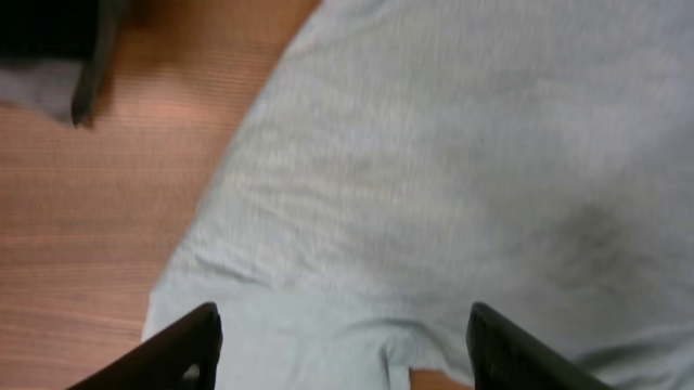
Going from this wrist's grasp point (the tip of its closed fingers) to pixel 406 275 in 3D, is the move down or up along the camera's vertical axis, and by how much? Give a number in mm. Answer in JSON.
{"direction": "down", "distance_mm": 24}

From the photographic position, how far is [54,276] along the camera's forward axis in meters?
0.24

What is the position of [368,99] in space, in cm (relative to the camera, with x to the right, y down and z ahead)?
(1.4, -6.4, 23.2)

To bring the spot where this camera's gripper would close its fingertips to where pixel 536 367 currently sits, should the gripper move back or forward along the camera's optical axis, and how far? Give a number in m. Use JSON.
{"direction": "back", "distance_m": 0.032}

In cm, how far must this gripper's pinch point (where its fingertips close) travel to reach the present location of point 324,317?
17.1

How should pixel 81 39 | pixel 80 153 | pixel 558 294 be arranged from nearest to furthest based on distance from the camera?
pixel 81 39, pixel 80 153, pixel 558 294

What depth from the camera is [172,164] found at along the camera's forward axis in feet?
0.76

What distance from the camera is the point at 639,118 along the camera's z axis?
0.25 metres

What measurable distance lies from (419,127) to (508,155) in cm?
6.7

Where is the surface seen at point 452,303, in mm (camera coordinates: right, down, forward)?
(79, 80, 262)

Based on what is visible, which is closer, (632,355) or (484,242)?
(484,242)

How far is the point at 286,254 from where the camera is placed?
246 mm

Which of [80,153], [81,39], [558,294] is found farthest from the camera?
[558,294]

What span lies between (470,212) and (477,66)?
9.9cm

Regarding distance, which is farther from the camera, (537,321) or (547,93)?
(537,321)

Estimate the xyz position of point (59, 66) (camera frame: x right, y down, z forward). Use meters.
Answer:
(-0.157, -0.071, 0.190)

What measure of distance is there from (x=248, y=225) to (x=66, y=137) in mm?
128

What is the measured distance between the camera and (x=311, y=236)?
0.805ft

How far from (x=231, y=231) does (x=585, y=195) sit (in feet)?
0.83

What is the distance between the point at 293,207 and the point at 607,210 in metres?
0.23

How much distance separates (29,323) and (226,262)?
143mm

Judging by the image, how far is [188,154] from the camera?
230mm

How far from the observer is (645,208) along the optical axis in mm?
258

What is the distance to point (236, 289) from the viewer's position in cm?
24.8

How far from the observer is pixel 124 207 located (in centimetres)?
23.3

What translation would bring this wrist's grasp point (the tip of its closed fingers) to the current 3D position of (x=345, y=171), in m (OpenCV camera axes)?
(0.000, -0.050, 0.144)

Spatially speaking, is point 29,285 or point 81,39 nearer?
point 81,39
